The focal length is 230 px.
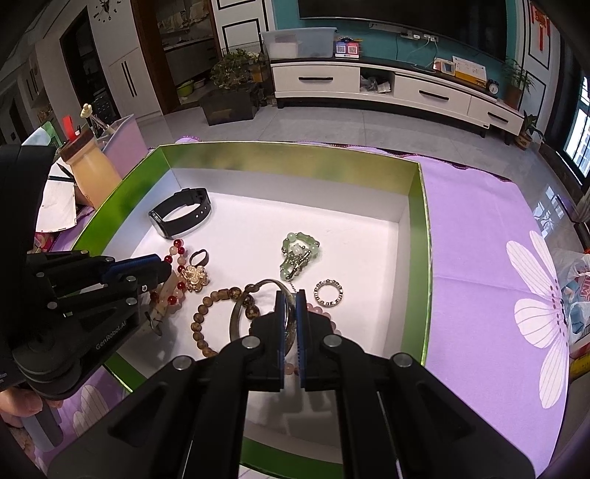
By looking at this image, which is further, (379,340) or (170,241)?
(170,241)

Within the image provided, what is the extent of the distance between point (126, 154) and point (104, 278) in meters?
0.335

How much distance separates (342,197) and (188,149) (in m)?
0.170

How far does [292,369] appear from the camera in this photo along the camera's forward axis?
0.137 meters

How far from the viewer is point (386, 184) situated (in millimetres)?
177

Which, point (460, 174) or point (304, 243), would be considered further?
point (460, 174)

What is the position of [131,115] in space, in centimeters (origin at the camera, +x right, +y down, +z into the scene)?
(-30.7, -23.8, 30.6)

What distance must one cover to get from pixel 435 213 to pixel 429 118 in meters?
1.622

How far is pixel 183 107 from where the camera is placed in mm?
2025

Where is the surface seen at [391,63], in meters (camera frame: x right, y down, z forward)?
(0.689, -1.215, 1.095)

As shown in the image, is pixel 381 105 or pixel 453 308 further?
pixel 381 105

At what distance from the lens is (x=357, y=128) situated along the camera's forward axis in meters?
1.237

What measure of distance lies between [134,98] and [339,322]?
3083mm

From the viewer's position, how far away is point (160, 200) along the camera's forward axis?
248 mm

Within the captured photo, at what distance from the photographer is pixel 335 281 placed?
0.176 m

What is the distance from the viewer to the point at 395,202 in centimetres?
18.7

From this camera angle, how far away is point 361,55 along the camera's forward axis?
125.3cm
